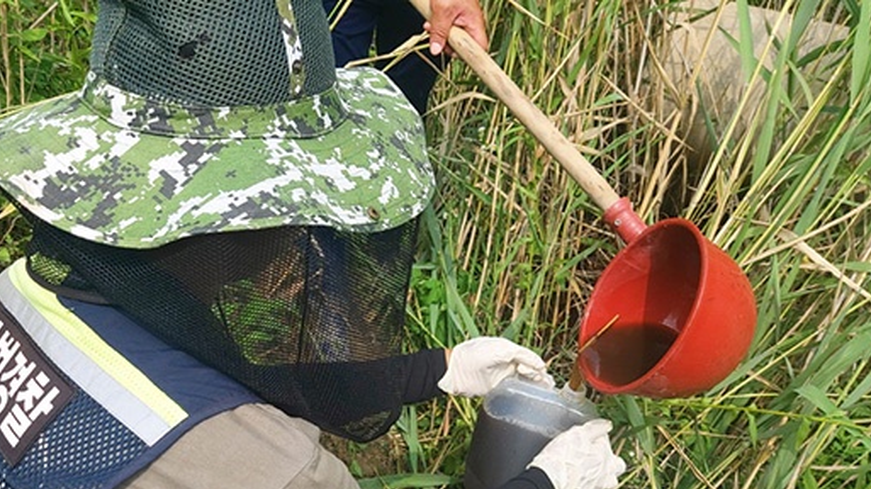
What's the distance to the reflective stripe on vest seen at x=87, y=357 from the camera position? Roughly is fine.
about 127 centimetres
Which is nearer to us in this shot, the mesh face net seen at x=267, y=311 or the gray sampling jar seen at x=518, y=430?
the mesh face net
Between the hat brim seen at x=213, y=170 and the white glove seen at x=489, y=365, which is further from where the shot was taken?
the white glove
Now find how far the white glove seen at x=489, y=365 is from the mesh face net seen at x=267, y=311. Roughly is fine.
about 45 centimetres
